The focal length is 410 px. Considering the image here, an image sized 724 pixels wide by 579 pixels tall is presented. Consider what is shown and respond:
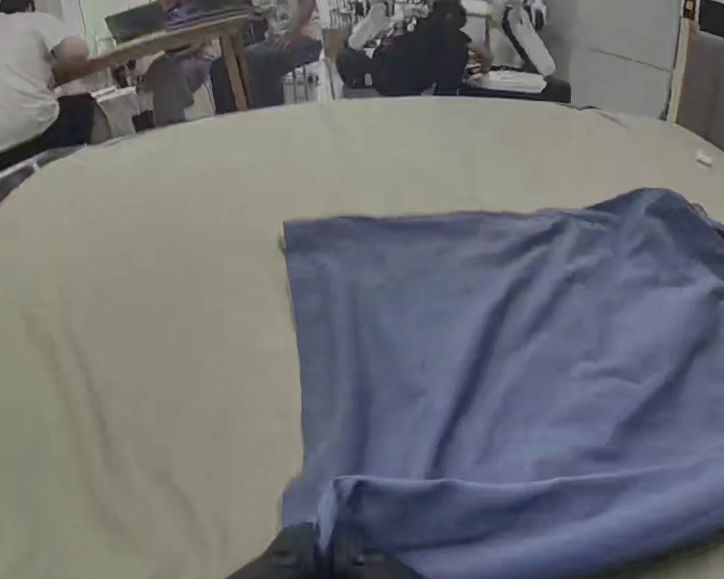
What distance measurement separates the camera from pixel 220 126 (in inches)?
34.91

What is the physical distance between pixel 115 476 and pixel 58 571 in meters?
0.077

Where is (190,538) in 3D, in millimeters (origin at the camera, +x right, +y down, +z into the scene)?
(-97, 140, 188)

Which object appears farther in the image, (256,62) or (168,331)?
(256,62)

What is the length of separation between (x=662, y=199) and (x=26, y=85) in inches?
72.96

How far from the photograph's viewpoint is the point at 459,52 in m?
2.158

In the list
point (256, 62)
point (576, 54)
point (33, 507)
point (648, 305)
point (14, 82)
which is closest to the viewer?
point (33, 507)

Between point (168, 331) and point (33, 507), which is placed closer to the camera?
point (33, 507)

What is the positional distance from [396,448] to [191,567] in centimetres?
14.1

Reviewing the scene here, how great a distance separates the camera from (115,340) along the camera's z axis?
1.058 feet

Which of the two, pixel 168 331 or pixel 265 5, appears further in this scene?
pixel 265 5

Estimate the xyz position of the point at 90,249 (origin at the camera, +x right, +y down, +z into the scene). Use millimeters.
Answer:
(-358, -65, 467)

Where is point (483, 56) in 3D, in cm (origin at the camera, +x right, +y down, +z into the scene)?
(78.4, -149.1, 230.4)

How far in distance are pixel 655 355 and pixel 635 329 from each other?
33 millimetres

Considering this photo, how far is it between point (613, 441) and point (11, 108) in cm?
184.1

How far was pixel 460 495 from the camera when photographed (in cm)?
16.3

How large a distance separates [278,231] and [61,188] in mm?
627

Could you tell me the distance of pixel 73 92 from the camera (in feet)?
4.725

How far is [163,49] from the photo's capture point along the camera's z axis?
4.654 feet

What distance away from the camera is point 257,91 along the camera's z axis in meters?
1.921

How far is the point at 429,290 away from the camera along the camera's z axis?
0.353 m

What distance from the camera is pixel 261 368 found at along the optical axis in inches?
11.56

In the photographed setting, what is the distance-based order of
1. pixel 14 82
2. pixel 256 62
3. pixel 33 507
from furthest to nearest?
pixel 256 62 > pixel 14 82 > pixel 33 507
